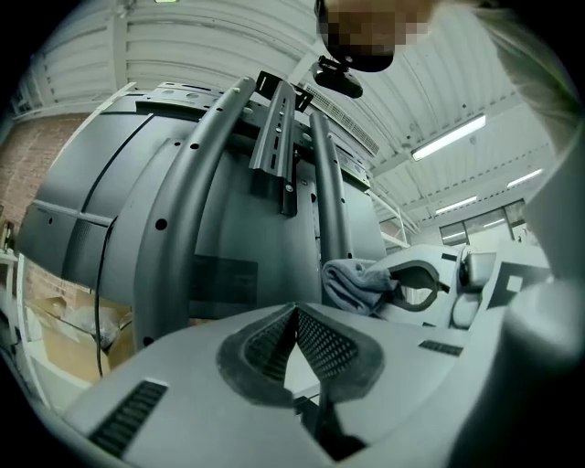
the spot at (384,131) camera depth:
1.386 m
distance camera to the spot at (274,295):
0.193 m
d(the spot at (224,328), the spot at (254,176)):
0.247 m
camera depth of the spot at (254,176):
0.248 m
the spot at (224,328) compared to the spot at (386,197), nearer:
The spot at (224,328)
